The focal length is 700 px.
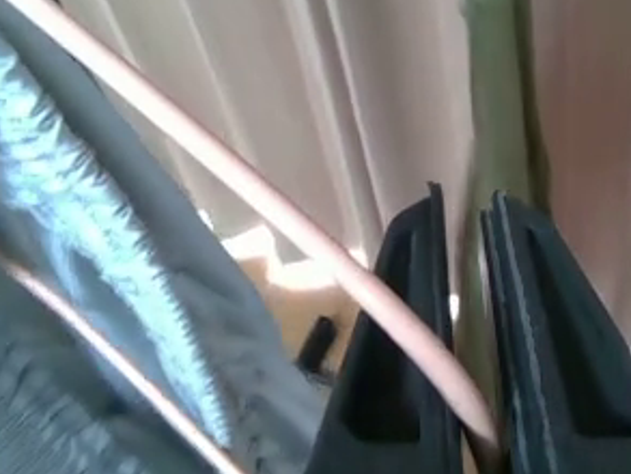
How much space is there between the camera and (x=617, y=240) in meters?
0.915

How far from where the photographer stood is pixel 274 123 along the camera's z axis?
3.406 ft

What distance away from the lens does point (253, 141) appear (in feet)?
3.569

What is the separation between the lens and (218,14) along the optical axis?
0.910 meters

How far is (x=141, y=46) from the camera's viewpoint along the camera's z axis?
1021 mm
